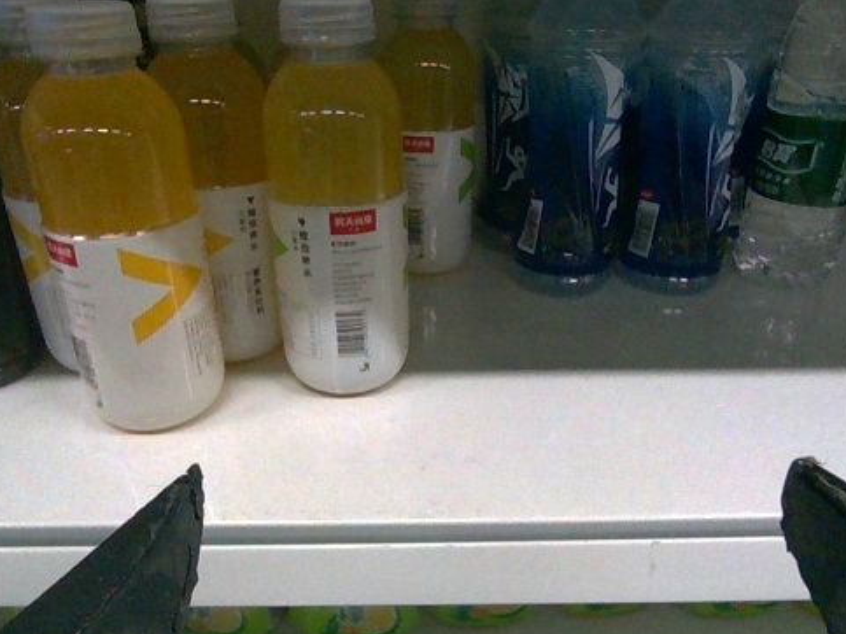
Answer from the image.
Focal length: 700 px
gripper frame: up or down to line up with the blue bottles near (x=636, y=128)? down
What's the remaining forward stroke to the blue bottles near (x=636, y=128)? approx. 36.8 cm
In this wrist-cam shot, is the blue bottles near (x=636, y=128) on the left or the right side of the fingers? right
